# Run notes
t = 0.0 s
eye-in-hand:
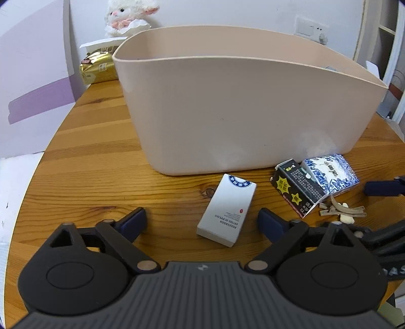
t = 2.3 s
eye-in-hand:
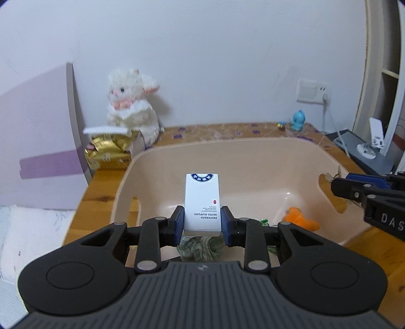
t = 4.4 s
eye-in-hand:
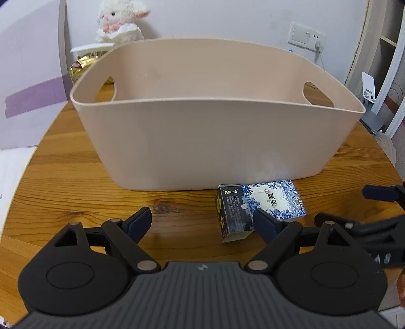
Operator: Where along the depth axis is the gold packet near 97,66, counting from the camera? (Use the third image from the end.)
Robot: Around 34.7cm.
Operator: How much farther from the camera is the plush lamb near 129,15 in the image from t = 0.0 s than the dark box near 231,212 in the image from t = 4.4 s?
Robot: 18.6cm.
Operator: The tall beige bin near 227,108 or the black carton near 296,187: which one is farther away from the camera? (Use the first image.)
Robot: The black carton.
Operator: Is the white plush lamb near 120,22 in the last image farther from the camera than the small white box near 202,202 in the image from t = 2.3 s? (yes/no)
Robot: Yes.
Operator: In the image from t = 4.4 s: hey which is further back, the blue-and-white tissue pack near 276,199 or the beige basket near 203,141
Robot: The blue-and-white tissue pack.
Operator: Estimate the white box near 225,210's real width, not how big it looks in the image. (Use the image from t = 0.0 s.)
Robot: Around 3.1cm.
